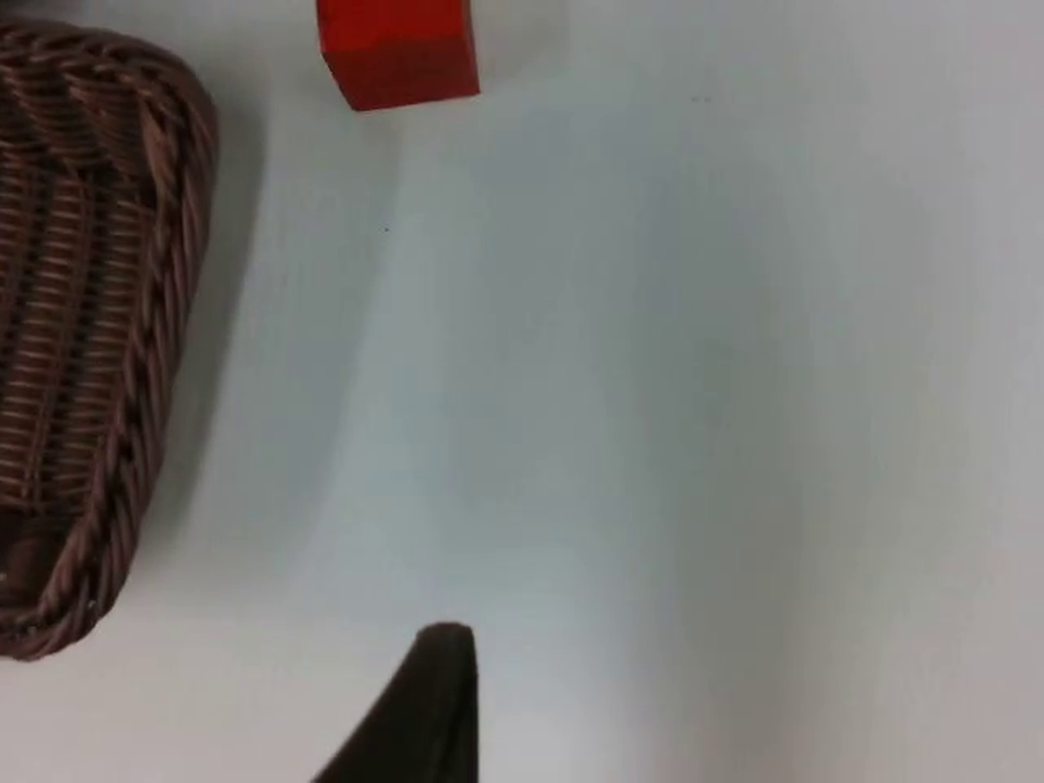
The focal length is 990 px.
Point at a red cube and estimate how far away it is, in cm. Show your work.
Pixel: (397, 53)
Edges: (325, 57), (471, 39)
Span in pixels = √((471 − 325)² + (57 − 39)²) = 147 px
Real span ≈ 4.8 cm
Distance = focal length × real span ÷ span in pixels = 990 × 4.8 ÷ 147 = 32.3 cm
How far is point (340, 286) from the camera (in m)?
0.365
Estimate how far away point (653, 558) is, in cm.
34.5
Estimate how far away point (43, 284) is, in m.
0.363
